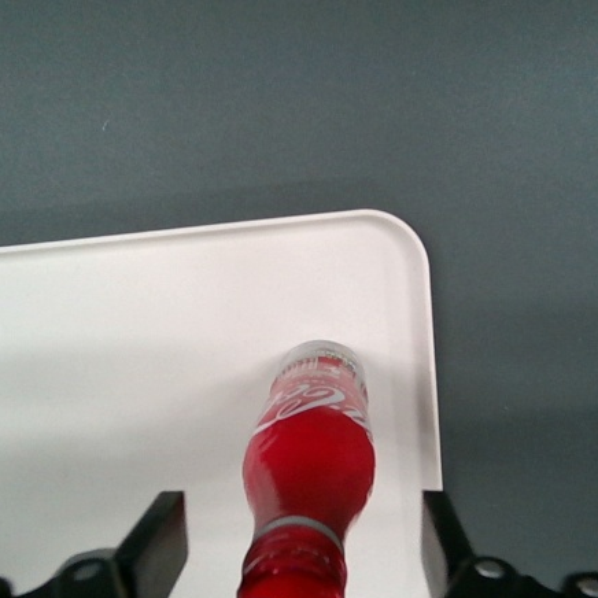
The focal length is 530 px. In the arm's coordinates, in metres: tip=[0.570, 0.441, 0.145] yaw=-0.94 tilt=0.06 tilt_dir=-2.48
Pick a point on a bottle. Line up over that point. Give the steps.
Bottle: at (310, 458)
Where the gripper would land: (296, 511)
Offset right in the image ≈ 0.003 m
Offset up in the image ≈ 0.010 m
Image right, in the arm's axes = (cos(yaw), sin(yaw)) = (cos(-0.94), sin(-0.94)) = (0.590, -0.808)
Image up, in the arm's axes = (-sin(yaw), cos(yaw)) = (0.808, 0.590)
Move = offset right × image right + offset up × image up = 0.003 × (0.590, -0.808) + 0.010 × (0.808, 0.590) = (0.010, 0.003) m
Target = tip + move = (0.570, 0.441) + (0.010, 0.003) = (0.580, 0.444) m
Distance to move = √(0.010² + 0.003²) = 0.010 m
Lined up already (within 0.02 m)? 0.010 < 0.02, so yes
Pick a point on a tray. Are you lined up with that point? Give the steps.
Tray: at (72, 380)
Where the gripper would land: (296, 511)
Offset right in the image ≈ -0.140 m
Offset up in the image ≈ -0.002 m
Image right, in the arm's axes = (cos(yaw), sin(yaw)) = (cos(-0.94), sin(-0.94)) = (0.590, -0.808)
Image up, in the arm's axes = (-sin(yaw), cos(yaw)) = (0.808, 0.590)
Move = offset right × image right + offset up × image up = -0.140 × (0.590, -0.808) + (-0.002) × (0.808, 0.590) = (-0.084, 0.112) m
Target = tip + move = (0.570, 0.441) + (-0.084, 0.112) = (0.486, 0.553) m
Distance to move = √((-0.084)² + 0.112²) = 0.140 m
Lined up (within 0.02 m)? 0.140 ≥ 0.02, so no
